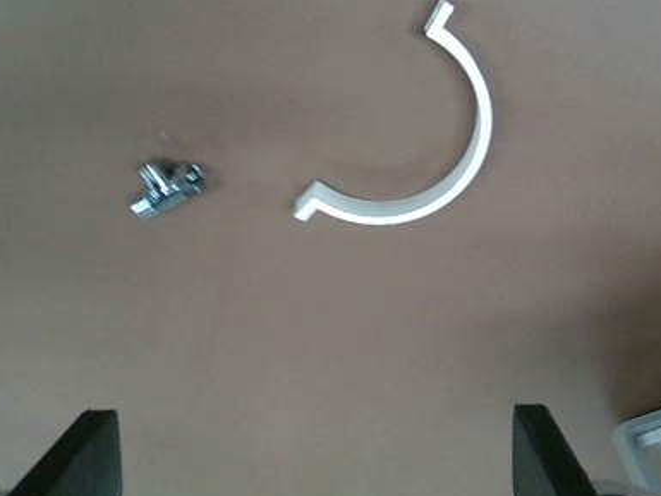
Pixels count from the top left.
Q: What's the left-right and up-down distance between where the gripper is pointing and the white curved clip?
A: Adjust 1 inch to the left and 0 inches up.
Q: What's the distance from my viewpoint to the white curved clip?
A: Depth: 20 inches.
